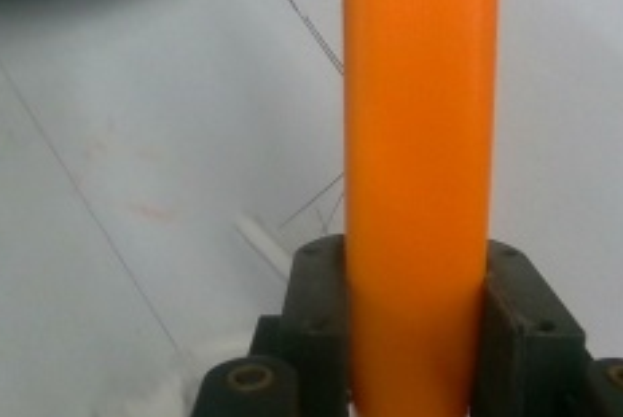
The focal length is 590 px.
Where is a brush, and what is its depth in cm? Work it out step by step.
Position in the image: (417, 133)
Edge pixels: (345, 252), (484, 252)
Size in the image = 484 - 345 = 139 px
Real size ≈ 2.1 cm
Distance from the camera = focal length * real size / size in the image = 590 * 2.1 / 139 = 8.9 cm
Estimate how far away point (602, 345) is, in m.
0.205
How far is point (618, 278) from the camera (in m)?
0.213
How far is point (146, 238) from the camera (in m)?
0.221
